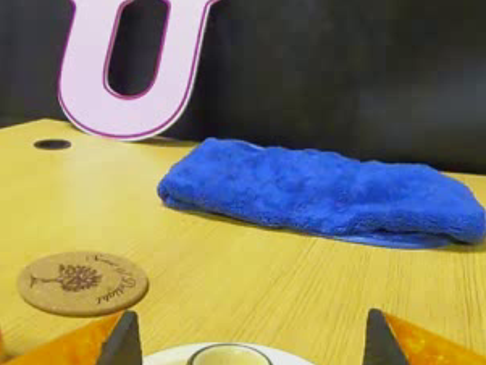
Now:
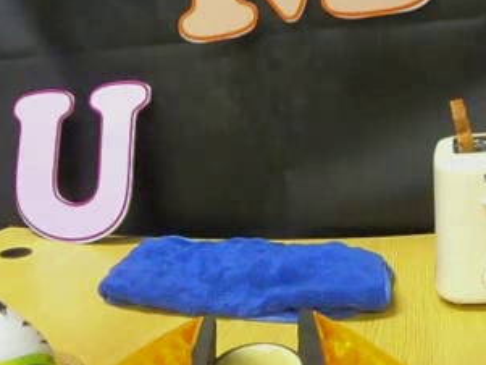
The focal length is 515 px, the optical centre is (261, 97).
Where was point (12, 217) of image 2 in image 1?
[50, 106]
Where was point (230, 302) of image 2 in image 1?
[312, 216]
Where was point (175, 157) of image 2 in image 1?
[243, 59]
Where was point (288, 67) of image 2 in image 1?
out of view
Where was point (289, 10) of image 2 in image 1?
out of view
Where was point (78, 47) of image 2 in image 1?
out of view
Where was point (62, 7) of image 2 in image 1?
out of view
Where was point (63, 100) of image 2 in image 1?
out of view
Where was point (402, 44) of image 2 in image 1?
out of view
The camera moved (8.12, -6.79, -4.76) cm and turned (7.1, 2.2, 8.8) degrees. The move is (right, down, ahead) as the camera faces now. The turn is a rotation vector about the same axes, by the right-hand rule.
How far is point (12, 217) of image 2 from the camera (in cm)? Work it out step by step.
In image 1: (50, 106)
Lens distortion: too large to triangulate
Estimated depth ≈ 89.8 cm
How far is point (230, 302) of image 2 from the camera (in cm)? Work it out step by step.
In image 1: (312, 216)
Lens distortion: too large to triangulate
Estimated depth ≈ 50.0 cm
